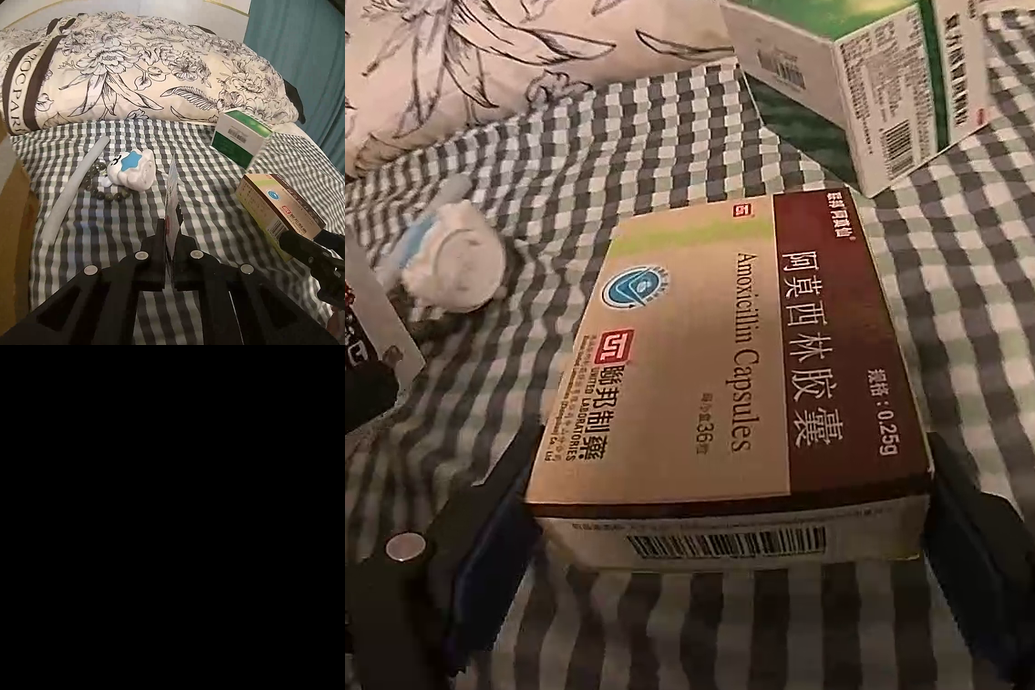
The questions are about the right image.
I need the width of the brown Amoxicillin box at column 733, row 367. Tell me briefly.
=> 68 mm or so.
